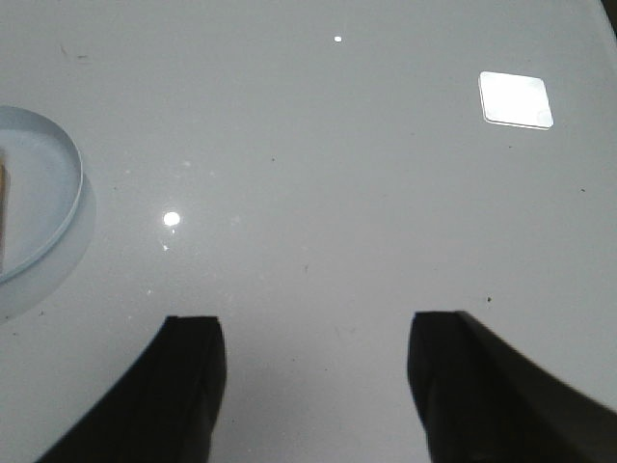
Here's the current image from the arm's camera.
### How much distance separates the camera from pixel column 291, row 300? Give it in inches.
around 14.6 inches

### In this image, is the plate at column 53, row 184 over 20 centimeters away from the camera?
yes

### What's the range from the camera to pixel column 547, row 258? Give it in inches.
around 16.2 inches

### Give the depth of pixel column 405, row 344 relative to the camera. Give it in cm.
around 36.1 centimeters

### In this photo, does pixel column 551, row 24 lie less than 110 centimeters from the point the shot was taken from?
yes

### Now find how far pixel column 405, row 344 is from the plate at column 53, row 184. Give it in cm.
around 32.1 centimeters

